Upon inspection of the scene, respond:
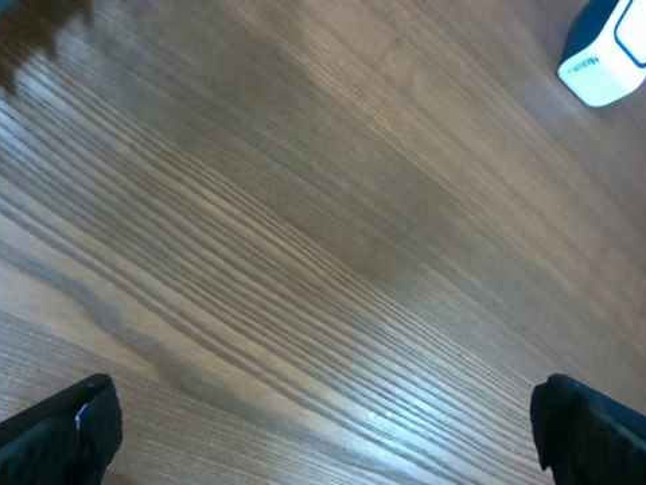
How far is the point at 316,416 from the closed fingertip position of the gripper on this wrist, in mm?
281

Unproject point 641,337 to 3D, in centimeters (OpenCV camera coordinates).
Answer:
(41.9, 12.5, 56.0)

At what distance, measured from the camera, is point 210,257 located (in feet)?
1.08

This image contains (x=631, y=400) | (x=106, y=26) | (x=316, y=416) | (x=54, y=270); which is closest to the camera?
(x=54, y=270)

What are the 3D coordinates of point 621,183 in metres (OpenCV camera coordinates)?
(0.397, -0.078, 0.568)

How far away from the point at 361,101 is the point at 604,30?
1.012 ft

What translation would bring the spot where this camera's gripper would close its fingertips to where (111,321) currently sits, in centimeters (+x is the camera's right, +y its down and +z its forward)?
(-14.4, 1.9, 20.1)

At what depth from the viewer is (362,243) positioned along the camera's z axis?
0.39 m

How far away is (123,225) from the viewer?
30.5 cm

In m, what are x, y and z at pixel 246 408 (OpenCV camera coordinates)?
(-0.057, 0.126, 0.331)

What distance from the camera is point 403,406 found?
1.281 ft

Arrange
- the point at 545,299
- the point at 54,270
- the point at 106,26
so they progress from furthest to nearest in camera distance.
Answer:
1. the point at 545,299
2. the point at 106,26
3. the point at 54,270

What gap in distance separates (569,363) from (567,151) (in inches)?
9.94

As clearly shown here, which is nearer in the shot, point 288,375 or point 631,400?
point 288,375

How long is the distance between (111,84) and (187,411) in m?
0.24

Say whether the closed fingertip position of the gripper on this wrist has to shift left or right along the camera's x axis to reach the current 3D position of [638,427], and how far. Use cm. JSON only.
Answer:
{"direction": "right", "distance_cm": 4.9}

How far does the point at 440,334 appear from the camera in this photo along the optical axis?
0.42 meters

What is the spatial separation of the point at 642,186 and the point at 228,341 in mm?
599

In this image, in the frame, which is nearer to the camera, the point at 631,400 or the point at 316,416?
the point at 316,416

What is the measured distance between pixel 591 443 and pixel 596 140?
0.59 metres

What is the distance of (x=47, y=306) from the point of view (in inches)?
11.07

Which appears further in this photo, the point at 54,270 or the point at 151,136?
the point at 151,136

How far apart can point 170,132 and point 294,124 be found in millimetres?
100

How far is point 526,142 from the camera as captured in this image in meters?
0.49

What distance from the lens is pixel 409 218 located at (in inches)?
16.21

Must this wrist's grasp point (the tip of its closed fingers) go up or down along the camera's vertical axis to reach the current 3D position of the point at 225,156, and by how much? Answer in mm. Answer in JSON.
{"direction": "up", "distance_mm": 100}

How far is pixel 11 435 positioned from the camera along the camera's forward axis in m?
0.07
